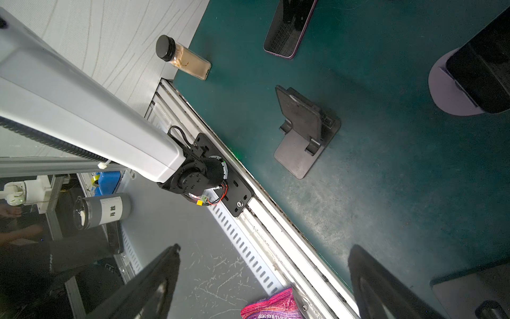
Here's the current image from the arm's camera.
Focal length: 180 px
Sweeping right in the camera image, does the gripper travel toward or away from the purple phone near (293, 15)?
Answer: toward
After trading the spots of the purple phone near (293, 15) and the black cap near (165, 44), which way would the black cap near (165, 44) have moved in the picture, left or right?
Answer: right
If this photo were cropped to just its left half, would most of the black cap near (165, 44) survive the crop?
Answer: yes
